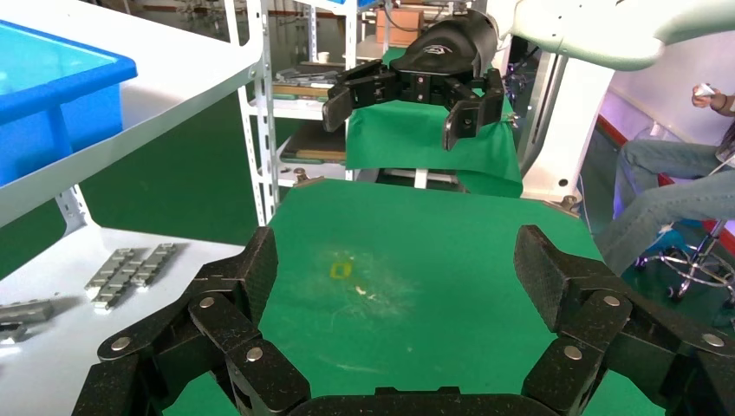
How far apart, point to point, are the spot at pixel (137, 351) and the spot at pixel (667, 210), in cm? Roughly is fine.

180 centimetres.

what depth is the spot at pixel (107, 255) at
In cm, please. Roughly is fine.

73 centimetres.

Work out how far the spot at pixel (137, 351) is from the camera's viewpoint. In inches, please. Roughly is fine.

4 inches.

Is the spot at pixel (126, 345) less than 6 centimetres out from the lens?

No.

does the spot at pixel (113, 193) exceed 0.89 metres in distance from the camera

Yes.

